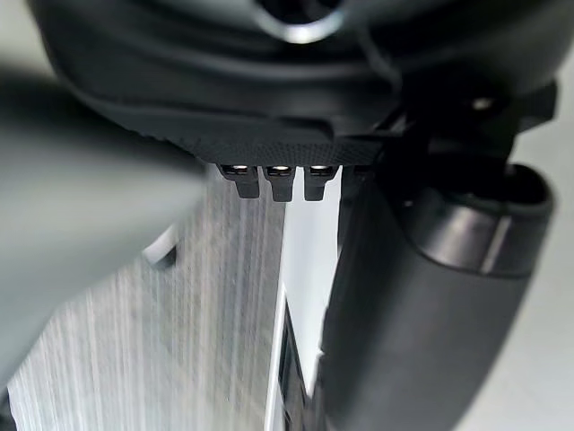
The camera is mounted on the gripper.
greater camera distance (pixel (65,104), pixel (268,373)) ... Pixel (268,373).
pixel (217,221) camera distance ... 652 millimeters.
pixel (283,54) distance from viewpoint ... 42 millimeters.
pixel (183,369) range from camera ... 732 millimeters.
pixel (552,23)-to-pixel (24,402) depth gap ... 656 millimeters.
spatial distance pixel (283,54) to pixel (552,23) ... 41 millimeters.
